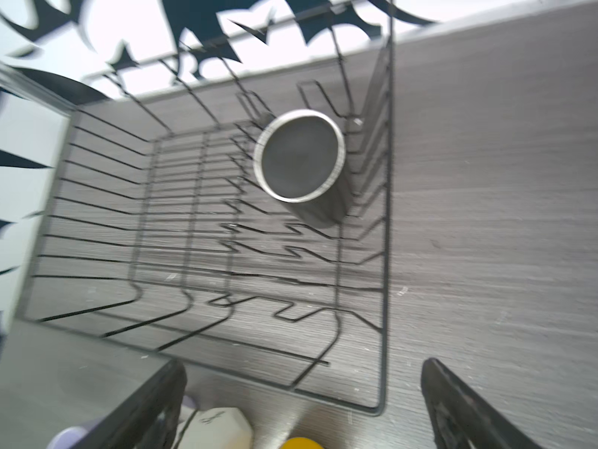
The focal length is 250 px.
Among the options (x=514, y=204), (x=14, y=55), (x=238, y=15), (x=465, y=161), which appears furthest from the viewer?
(x=14, y=55)

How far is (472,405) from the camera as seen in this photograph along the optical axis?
6.8cm

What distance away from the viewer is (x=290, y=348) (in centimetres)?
31.0

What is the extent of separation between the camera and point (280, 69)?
1.383ft

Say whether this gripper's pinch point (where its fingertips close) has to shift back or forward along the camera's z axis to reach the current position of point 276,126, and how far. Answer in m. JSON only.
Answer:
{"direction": "forward", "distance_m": 0.138}

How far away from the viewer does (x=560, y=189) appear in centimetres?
24.5

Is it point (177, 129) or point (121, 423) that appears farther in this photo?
point (177, 129)

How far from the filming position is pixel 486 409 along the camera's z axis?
0.067 metres

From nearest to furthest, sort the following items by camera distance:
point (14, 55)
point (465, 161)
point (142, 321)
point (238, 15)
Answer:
point (465, 161), point (238, 15), point (142, 321), point (14, 55)

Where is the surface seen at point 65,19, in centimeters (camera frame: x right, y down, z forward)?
(-36.8, -30.3, 41.2)

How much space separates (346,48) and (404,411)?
45.0 centimetres

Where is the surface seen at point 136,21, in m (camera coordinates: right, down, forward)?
(-0.250, -0.293, 0.400)

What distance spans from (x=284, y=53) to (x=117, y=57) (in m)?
0.310

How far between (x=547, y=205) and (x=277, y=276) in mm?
306

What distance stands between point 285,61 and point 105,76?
0.369m

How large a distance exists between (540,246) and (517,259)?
0.075ft

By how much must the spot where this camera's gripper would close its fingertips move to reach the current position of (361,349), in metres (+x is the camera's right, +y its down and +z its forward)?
(0.067, 0.081, 0.187)

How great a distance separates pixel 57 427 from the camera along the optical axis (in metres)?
0.422

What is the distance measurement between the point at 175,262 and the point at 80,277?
0.747 feet

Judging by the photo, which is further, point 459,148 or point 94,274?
point 94,274

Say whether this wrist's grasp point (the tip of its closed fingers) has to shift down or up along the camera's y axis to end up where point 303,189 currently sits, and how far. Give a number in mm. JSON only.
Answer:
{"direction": "up", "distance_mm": 79}

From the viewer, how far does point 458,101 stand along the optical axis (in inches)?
11.92

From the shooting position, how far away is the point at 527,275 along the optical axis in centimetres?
23.9

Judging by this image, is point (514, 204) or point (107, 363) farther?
point (107, 363)

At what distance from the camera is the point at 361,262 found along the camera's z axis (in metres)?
0.302

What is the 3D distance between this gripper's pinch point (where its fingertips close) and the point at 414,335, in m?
0.217

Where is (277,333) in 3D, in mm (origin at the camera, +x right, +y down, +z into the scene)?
(-28, 130, 320)
